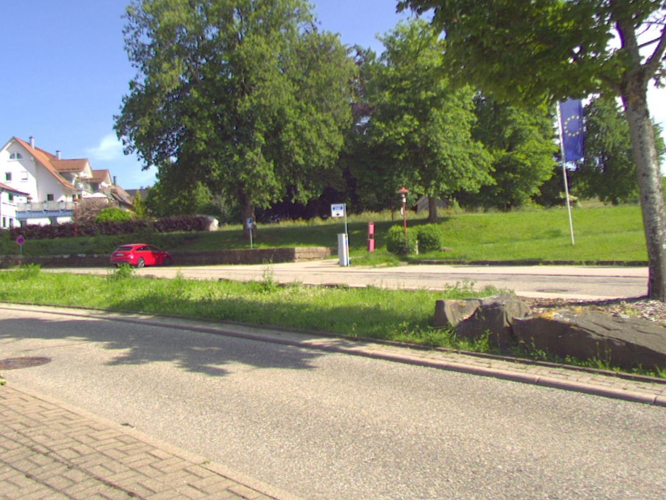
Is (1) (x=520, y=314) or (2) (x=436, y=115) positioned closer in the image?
(1) (x=520, y=314)

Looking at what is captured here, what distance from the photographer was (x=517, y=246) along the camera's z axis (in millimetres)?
32558

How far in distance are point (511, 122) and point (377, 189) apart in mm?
20855

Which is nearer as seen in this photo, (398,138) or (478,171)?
(398,138)

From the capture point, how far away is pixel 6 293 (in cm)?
1456

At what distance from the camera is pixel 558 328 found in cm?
645

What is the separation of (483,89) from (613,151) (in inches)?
2794

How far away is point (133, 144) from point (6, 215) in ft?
103

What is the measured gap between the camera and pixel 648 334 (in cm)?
608

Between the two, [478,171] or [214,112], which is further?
[478,171]

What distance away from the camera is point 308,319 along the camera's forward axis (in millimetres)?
9077

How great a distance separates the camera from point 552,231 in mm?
39985

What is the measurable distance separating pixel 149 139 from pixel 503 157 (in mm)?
31680

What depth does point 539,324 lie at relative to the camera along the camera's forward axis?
6634 mm

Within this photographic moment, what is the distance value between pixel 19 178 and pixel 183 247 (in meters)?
46.9

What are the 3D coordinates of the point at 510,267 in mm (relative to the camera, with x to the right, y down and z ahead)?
(8155, 755, 28362)

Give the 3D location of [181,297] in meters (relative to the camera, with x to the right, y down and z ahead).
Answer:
(-3.00, 0.90, 11.75)

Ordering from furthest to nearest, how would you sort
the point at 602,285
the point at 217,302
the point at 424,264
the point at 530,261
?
the point at 424,264 → the point at 530,261 → the point at 602,285 → the point at 217,302

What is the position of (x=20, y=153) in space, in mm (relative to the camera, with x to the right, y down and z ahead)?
(-41202, -12423, 76888)

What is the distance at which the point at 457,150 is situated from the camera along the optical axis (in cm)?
3973

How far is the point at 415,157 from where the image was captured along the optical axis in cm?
4101

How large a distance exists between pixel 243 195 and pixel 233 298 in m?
23.9

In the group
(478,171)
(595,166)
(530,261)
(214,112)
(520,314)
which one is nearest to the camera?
(520,314)
